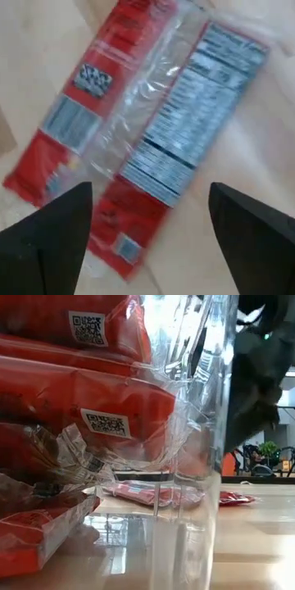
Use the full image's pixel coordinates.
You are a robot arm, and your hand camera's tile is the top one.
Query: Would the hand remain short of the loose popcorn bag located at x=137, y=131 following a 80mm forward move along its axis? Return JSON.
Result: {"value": false}
